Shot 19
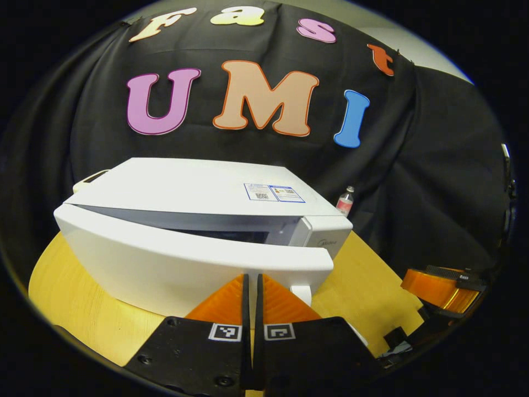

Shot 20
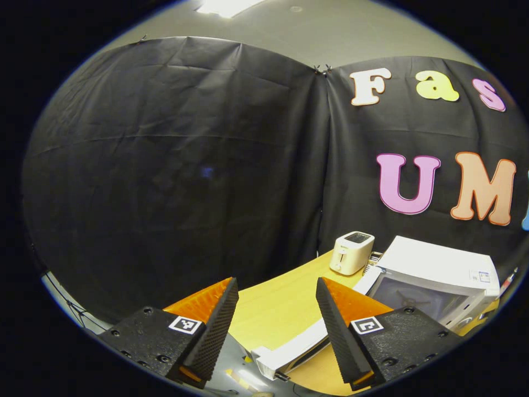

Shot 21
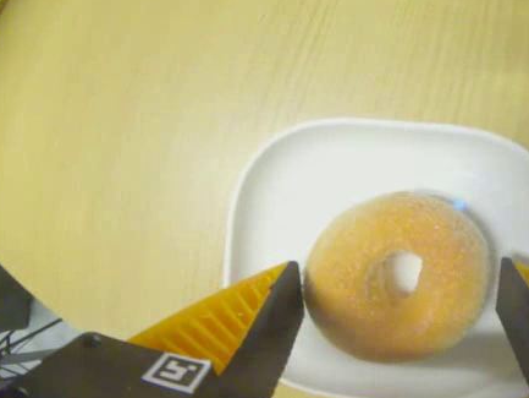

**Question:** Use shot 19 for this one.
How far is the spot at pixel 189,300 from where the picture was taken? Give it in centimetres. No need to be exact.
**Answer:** 15 centimeters.

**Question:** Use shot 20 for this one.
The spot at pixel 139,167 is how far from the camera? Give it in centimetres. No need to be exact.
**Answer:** 51 centimeters.

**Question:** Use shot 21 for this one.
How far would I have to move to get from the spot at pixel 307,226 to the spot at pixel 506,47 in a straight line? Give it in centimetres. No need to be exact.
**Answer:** 13 centimeters.

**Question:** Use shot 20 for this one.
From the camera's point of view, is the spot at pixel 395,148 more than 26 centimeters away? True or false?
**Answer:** True.

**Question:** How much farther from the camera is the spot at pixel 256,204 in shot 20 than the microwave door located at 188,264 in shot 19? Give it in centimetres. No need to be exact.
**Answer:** 64 centimeters.

